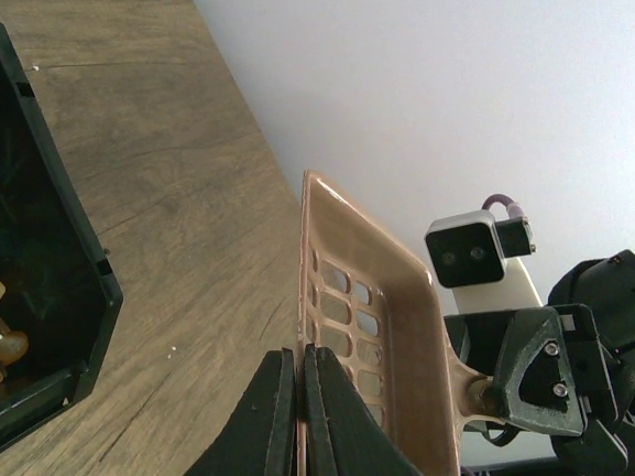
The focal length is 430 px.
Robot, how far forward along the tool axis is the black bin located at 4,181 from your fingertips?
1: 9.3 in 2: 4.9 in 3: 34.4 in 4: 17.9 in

2

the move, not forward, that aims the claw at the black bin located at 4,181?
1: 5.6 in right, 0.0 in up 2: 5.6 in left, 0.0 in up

2

